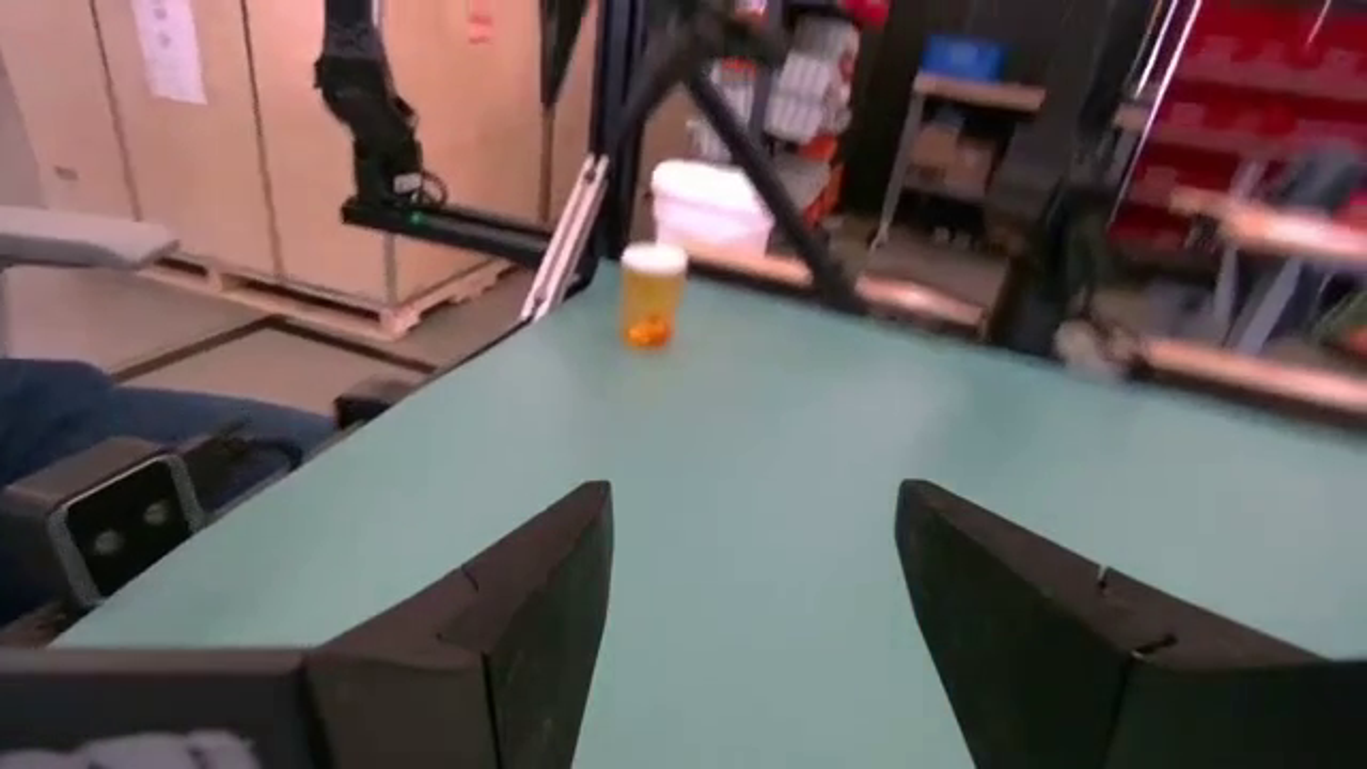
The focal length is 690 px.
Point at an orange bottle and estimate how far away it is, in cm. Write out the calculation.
Pixel: (652, 293)
Edge pixels: (653, 242), (653, 347)
Apparent span = 347 − 242 = 105 px
Real span ≈ 7.5 cm
Depth = focal length × real span / apparent span = 690 × 7.5 / 105 = 49.3 cm
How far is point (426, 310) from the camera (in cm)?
239.4
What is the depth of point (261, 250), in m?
2.249
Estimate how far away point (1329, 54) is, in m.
3.252
